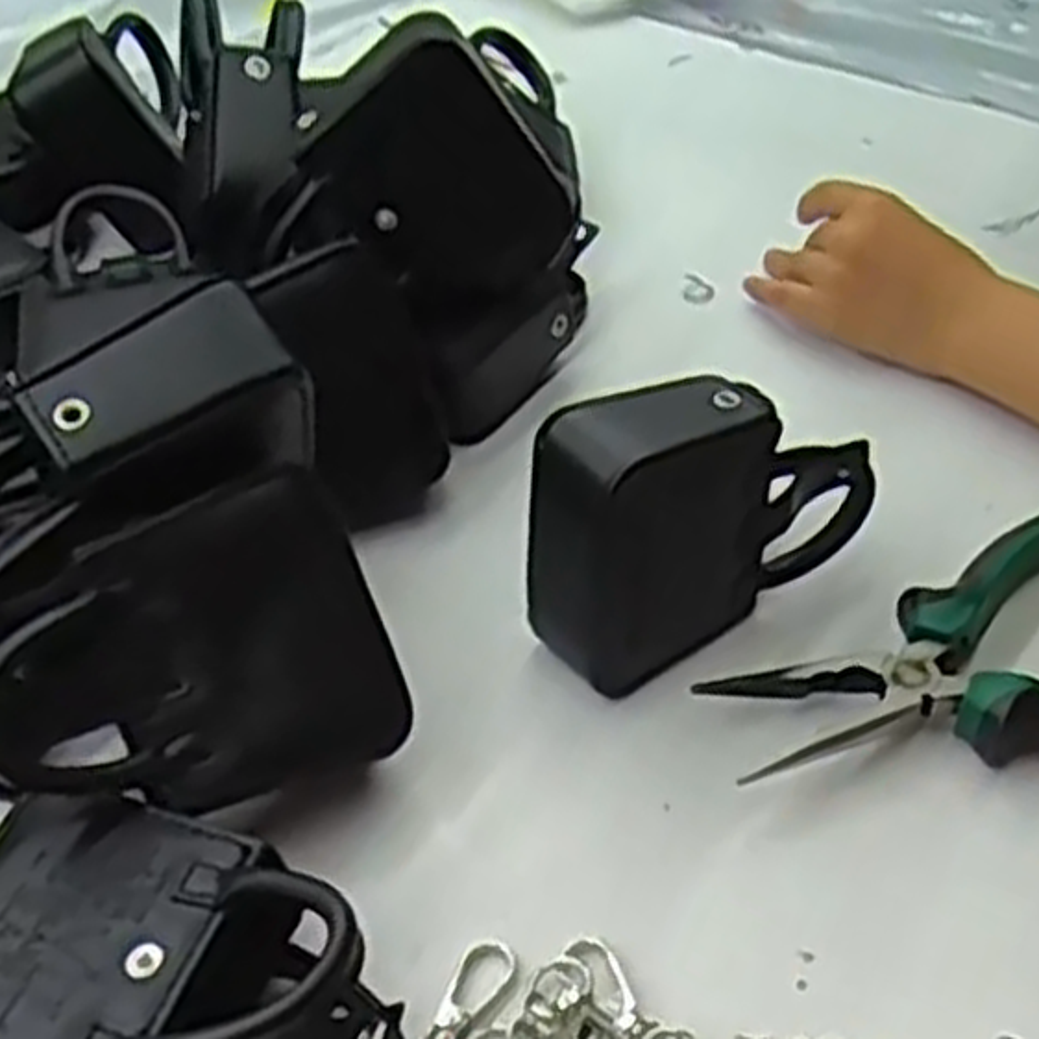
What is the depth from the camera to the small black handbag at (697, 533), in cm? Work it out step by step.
Edge pixels: (529, 509), (871, 509)
Physical size across the line of sight ≈ 9.7 cm
Size in the image = 871 - 529 = 342 px
Focal length ≈ 1420 px
Distance = focal length × physical size / size in the image = 1420 × 9.7 / 342 = 40.3 cm
